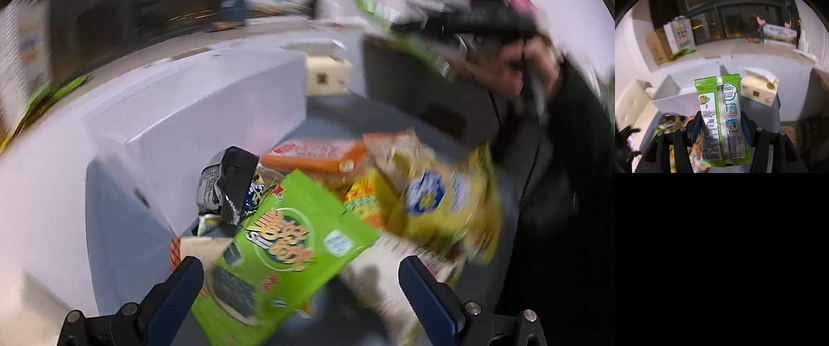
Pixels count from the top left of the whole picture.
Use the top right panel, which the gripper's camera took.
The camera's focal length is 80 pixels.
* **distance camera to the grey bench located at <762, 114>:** 25 centimeters.
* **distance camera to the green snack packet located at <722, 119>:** 10 centimeters.
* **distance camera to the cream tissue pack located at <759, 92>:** 25 centimeters.
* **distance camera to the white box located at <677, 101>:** 25 centimeters.
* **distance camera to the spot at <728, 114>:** 10 centimeters.
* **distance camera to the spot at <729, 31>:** 70 centimeters.
